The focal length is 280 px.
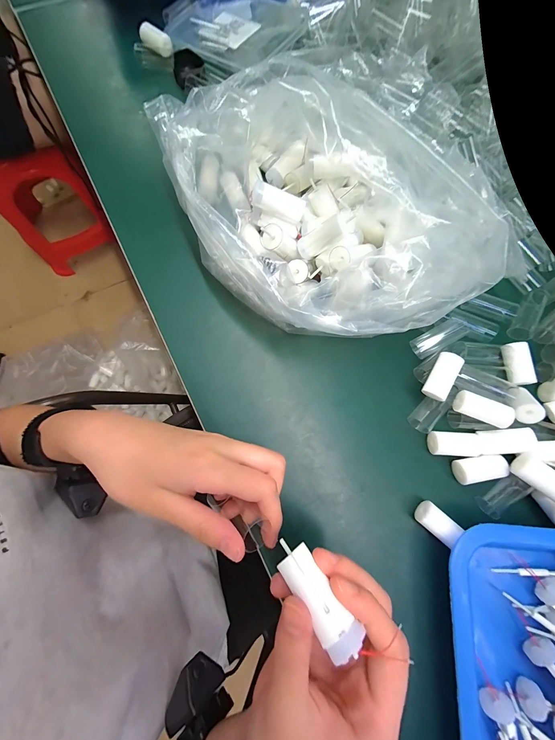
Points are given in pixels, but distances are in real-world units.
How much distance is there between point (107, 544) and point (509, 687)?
364mm

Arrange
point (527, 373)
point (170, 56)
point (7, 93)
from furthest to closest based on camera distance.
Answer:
point (7, 93) > point (170, 56) > point (527, 373)

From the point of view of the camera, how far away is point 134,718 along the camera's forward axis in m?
0.232

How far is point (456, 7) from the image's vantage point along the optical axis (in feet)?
1.125

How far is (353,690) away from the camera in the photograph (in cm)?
14.1

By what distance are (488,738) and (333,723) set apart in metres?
0.168

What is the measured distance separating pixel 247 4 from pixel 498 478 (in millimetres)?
658

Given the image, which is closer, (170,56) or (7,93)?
(170,56)

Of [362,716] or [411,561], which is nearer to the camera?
[362,716]

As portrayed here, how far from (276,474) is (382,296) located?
155mm

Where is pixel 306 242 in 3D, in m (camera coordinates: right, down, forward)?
(0.026, -0.116, 0.253)

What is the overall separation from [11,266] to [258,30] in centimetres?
121.8

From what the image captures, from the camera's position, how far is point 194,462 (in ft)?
0.555

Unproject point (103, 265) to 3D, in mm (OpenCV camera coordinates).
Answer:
(-686, -412, 1092)

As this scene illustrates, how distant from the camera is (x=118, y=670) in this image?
213 mm

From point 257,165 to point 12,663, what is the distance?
430mm

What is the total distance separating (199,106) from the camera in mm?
252

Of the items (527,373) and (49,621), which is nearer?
(49,621)

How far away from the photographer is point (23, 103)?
2.147 ft

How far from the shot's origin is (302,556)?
15.0 centimetres

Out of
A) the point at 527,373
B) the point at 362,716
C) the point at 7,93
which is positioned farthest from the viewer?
the point at 7,93

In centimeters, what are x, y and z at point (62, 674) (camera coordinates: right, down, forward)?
(-14.2, 20.1, 18.2)

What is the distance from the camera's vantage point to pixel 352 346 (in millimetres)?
279
